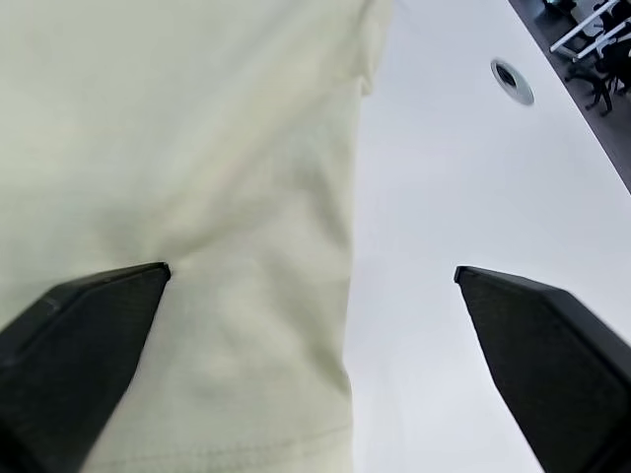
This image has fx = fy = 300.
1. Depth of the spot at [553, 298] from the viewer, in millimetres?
Close to 62 millimetres.
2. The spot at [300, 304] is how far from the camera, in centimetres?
About 10.8 centimetres.
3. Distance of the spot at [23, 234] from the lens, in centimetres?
About 8.8 centimetres.
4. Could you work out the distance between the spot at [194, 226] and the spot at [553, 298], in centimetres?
It's about 10.5 centimetres.
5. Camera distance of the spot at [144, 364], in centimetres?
It's roughly 8.1 centimetres from the lens.
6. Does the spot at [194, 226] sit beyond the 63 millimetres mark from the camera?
yes
